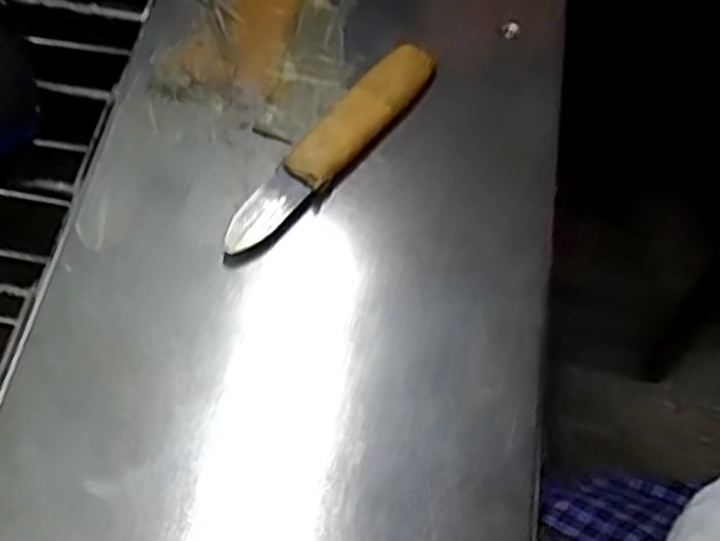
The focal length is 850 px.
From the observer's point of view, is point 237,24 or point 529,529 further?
point 237,24

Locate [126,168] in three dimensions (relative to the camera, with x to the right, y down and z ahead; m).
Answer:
(-0.121, -0.053, 0.435)

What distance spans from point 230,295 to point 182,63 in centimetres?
15.2

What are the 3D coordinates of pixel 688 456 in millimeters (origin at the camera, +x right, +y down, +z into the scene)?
(427, 245, 1158)

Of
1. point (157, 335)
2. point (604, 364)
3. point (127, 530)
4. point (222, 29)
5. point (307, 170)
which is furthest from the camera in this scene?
point (604, 364)

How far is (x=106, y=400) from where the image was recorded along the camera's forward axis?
364 millimetres

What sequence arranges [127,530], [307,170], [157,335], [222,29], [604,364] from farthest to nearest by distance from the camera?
[604,364] → [222,29] → [307,170] → [157,335] → [127,530]

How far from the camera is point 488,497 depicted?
35.3 cm

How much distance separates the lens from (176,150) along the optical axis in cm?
44.5

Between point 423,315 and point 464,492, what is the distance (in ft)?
0.282

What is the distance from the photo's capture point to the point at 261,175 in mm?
438

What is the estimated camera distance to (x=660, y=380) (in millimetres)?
1206

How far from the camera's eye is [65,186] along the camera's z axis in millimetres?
471

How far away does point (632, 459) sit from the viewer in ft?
3.815

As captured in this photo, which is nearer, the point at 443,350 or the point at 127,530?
the point at 127,530

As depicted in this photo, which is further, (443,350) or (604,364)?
(604,364)

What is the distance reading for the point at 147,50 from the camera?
0.486 meters

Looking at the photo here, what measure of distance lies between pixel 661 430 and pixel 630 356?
106 millimetres

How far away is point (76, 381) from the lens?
366 millimetres

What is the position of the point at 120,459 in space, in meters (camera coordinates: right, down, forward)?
(-0.102, 0.080, 0.351)

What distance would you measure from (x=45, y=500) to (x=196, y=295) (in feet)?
0.380

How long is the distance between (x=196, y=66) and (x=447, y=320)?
20.1cm

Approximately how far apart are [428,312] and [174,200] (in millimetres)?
141
